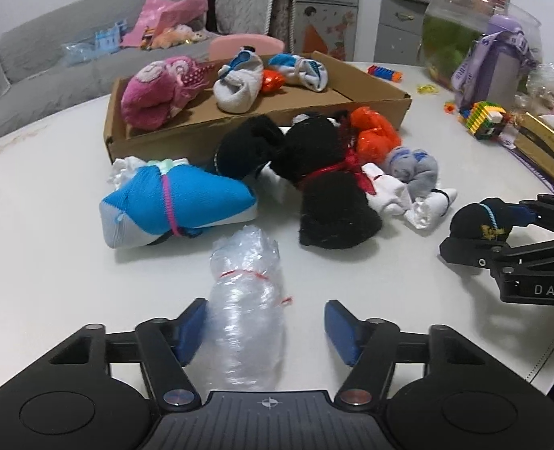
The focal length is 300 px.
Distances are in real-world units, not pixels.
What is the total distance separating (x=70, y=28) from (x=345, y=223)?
1.681 m

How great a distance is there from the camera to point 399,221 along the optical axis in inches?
8.81

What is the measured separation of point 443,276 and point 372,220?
0.228 ft

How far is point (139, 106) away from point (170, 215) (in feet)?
0.614

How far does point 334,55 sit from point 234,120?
1507mm

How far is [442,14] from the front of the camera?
1.433 feet

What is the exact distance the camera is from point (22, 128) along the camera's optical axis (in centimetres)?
38.2

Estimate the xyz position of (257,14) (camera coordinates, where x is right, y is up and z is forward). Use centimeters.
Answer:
(-6.7, 81.2, 94.8)

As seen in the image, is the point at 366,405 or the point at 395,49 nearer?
the point at 366,405

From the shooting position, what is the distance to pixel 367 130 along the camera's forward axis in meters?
0.262

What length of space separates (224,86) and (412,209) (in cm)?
26.0

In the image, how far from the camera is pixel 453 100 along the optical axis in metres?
0.482

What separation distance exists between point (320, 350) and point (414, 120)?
358 mm

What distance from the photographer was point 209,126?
9.24 inches

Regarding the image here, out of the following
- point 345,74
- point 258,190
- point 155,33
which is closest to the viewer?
point 258,190

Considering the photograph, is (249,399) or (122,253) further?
(122,253)

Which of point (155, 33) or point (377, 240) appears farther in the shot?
point (155, 33)

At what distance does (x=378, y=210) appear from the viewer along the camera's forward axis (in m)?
0.194

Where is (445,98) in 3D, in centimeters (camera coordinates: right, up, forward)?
(33.2, 25.3, 48.6)

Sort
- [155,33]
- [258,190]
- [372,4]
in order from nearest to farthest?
[258,190] → [155,33] → [372,4]

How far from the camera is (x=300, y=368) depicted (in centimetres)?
14.2

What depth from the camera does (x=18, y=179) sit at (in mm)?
264

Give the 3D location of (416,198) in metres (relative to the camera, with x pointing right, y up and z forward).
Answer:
(0.109, 0.022, 0.217)
